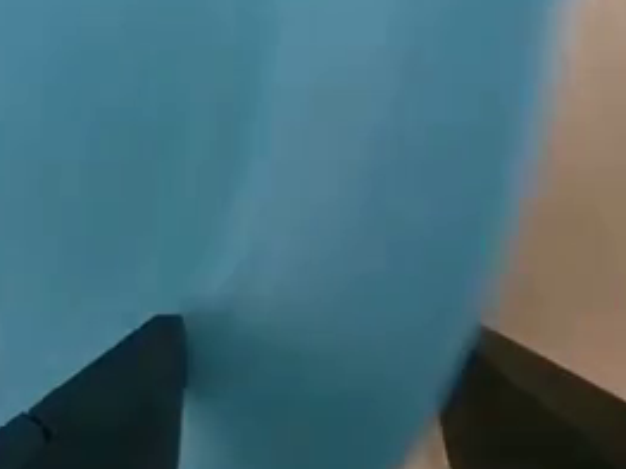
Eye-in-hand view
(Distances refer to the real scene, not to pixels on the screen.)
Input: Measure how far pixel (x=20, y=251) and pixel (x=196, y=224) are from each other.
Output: Approximately 2.6 cm
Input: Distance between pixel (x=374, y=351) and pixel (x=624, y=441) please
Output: Approximately 4.1 cm
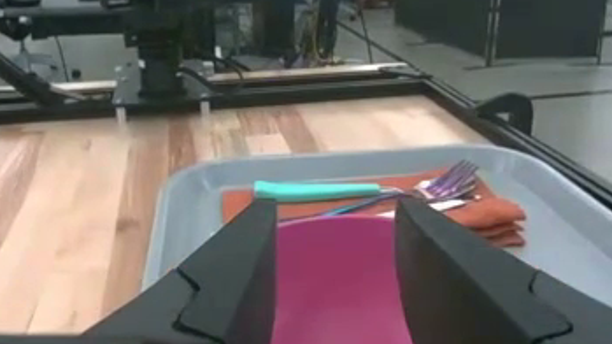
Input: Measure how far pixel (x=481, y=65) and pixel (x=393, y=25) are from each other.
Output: Approximately 130.0 cm
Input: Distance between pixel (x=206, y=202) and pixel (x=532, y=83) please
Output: Approximately 369.8 cm
